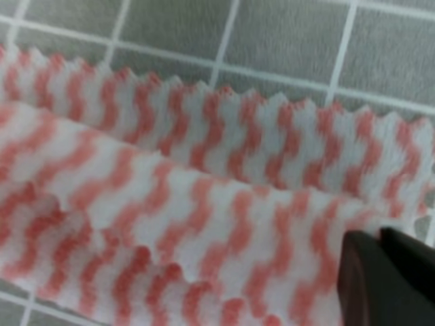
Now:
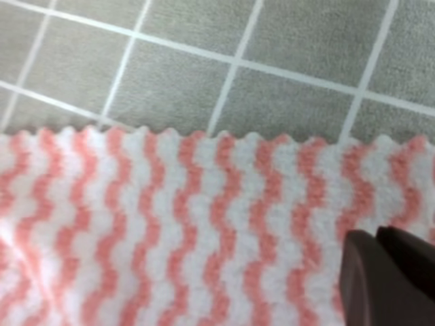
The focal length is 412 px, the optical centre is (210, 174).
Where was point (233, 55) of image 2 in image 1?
[112, 37]
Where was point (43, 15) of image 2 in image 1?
out of view
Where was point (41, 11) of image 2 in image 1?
out of view
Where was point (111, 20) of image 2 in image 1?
out of view
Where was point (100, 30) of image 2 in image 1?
out of view
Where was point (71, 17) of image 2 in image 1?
out of view
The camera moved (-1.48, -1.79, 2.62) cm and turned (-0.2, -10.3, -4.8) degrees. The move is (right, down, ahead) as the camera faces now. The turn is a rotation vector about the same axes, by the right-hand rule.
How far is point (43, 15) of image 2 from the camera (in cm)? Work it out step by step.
Same point in image 1: out of view, so can't triangulate
Estimated depth: about 22.5 cm
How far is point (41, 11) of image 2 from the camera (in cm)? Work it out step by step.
Same point in image 1: out of view, so can't triangulate
Estimated depth: about 22.5 cm
